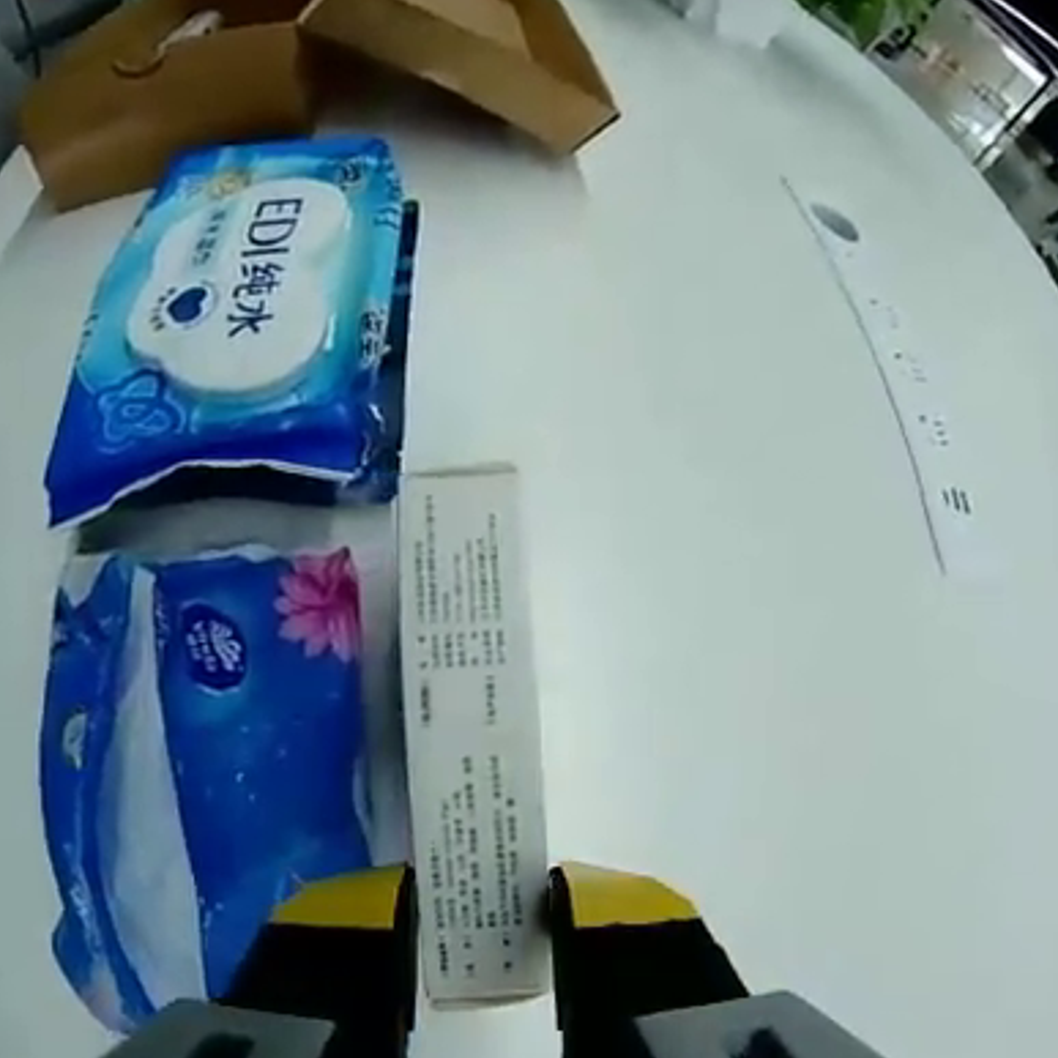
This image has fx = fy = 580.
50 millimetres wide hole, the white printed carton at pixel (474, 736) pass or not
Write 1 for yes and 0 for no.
1
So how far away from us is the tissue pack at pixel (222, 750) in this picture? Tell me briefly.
113 millimetres, roughly.
